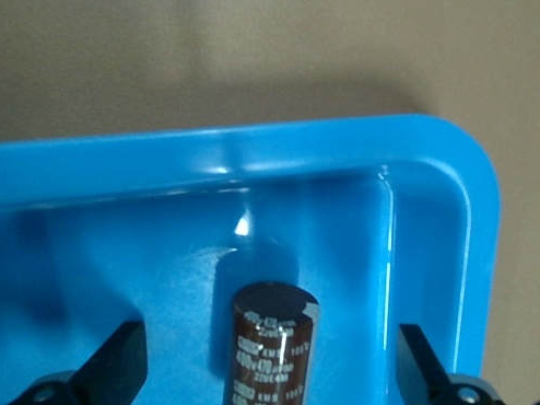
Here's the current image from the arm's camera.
Sideways adjustment for the capacitor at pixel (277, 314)?
right 0.4 cm
Tell me whether the tray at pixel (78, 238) is above or below the gripper axis in the wrist view, and how far.
up 5.0 cm
How far back from the lens is the capacitor?
13.3 cm
